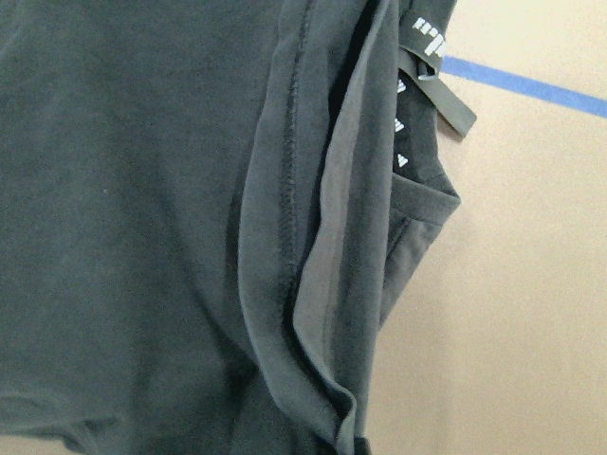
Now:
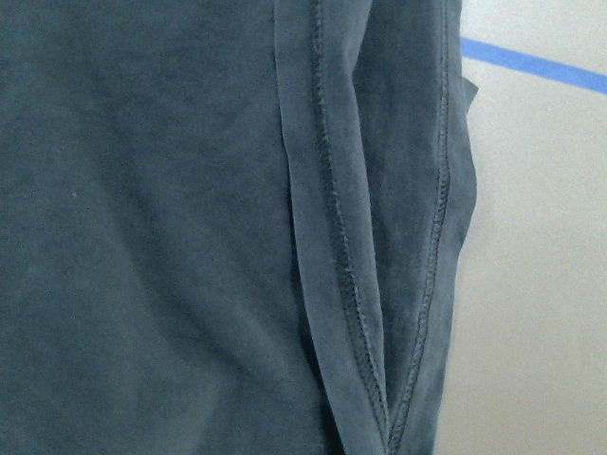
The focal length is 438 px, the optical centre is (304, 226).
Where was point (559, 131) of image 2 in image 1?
[559, 151]
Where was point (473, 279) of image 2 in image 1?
[473, 287]
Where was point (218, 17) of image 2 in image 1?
[246, 42]
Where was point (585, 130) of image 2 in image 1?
[585, 151]
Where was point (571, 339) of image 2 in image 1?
[564, 347]
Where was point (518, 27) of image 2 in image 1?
[524, 53]
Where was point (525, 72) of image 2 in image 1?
[529, 96]
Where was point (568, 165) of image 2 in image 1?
[567, 184]
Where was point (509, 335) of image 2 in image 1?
[505, 340]
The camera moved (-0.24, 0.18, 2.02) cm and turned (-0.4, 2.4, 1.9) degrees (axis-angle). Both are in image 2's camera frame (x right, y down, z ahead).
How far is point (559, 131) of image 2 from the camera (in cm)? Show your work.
Same point in image 1: (559, 151)
Lens distortion: small
Without the rotation = (559, 151) rotated by (0.4, -2.4, -1.9) degrees = (533, 142)
Parallax in x = 533 - 559 = -26 px
Pixels from centre = 533 - 304 = 229 px
Depth = (focal length * move right - pixels from centre * move ahead) / parallax = (438 * (-0.24) - 229 * 2.02) / (-26) = (-105.12 - 462.58) / (-26) = -567.7 / (-26) = 21.8 cm
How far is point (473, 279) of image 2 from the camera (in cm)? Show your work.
Same point in image 1: (473, 287)
Lens distortion: small
Without the rotation = (473, 287) rotated by (0.4, -2.4, -1.9) degrees = (454, 278)
Parallax in x = 454 - 473 = -19 px
Pixels from centre = 454 - 304 = 150 px
Depth = (focal length * move right - pixels from centre * move ahead) / parallax = (438 * (-0.24) - 150 * 2.02) / (-19) = (-105.12 - 303) / (-19) = -408.12 / (-19) = 21.5 cm
